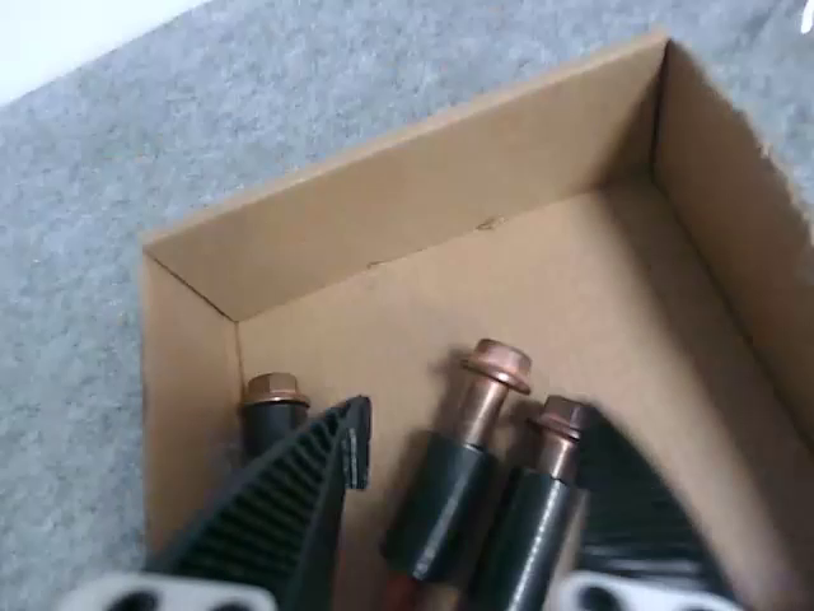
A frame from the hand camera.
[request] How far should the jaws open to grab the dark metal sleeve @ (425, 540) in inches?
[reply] About 0.7 inches across.
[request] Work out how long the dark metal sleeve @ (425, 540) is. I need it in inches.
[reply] Best guess, 1.2 inches.
